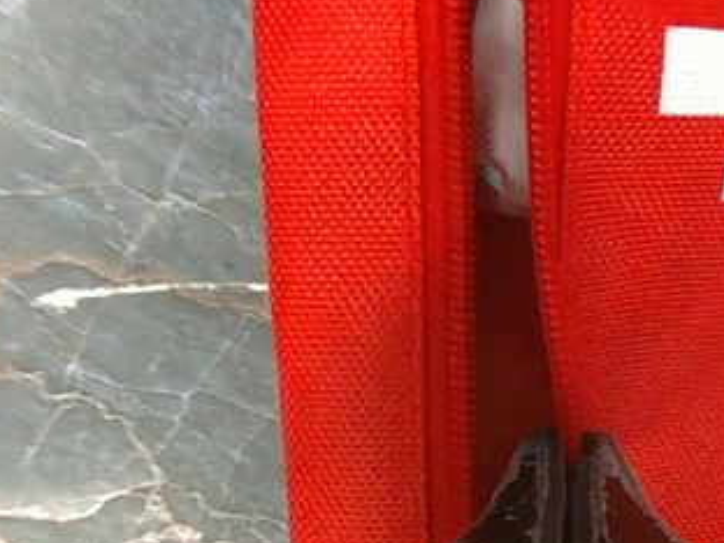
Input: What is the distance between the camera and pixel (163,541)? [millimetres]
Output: The depth is 169 mm.
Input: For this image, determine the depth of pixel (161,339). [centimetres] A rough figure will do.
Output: Pixel (161,339) sits about 16 cm away.
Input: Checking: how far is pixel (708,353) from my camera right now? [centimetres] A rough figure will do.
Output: Around 15 cm.
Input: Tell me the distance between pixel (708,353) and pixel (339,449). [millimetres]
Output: My estimate is 57 mm.
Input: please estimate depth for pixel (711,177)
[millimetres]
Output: 141 mm from the camera.
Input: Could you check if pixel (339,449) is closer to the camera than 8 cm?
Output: No.
